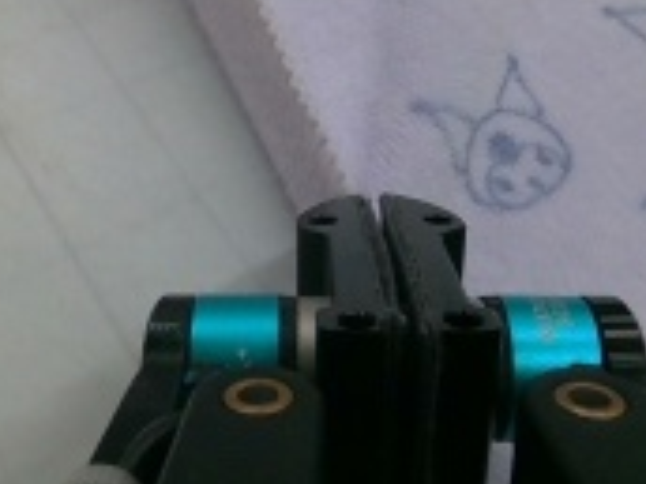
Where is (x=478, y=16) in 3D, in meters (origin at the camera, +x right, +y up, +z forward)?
(0.027, 0.040, 0.143)

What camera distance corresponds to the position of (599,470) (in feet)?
0.21

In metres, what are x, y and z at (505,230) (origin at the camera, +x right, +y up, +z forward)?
(0.025, 0.002, 0.112)

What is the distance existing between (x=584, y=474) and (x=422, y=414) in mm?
19

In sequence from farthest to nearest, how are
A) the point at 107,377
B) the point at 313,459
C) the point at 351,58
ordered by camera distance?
1. the point at 351,58
2. the point at 107,377
3. the point at 313,459

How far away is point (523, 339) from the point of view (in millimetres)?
80

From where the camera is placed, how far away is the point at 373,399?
7.6 centimetres

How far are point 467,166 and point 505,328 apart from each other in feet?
0.14

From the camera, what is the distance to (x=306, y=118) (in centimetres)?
11.0

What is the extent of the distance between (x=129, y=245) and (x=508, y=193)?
5.5 centimetres

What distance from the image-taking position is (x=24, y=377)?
0.10 metres

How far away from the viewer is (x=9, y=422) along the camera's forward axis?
0.10 meters

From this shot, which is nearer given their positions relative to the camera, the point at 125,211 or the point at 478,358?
the point at 478,358

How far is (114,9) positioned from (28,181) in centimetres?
3.9

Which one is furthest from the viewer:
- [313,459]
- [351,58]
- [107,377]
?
[351,58]

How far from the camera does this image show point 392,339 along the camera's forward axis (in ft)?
0.25

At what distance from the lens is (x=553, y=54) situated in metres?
0.14

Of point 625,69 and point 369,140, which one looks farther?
point 625,69

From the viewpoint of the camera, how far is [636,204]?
0.401 feet

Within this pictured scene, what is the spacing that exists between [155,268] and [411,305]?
0.151 ft

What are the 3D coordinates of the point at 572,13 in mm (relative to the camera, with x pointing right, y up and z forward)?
(46, 42, 152)

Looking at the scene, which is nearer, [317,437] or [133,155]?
[317,437]
